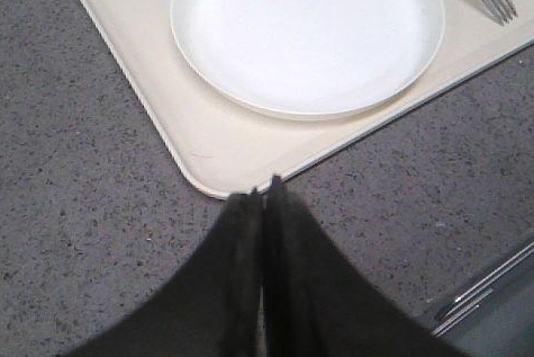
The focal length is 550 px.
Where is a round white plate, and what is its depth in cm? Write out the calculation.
Location: (307, 18)
Endpoints: (171, 19), (443, 19)
Apparent size = 443 - 171 = 272 px
True size: about 18.1 cm
Distance from the camera = focal length * true size / apparent size = 550 * 18.1 / 272 = 36.6 cm
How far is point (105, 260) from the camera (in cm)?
29.3
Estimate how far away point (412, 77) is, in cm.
34.5
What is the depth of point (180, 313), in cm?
7.2
